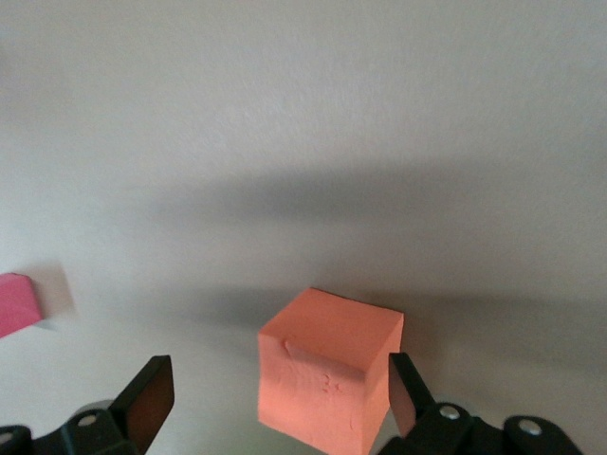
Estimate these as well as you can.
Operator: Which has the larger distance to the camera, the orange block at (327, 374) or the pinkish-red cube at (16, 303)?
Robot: the pinkish-red cube
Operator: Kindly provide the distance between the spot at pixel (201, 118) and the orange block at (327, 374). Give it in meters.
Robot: 0.171 m
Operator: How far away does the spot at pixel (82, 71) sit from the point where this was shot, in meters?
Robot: 0.273 m
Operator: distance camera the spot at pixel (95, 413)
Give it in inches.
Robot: 4.2 in
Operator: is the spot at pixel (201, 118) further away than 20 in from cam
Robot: no
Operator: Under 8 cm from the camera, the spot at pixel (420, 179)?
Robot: no
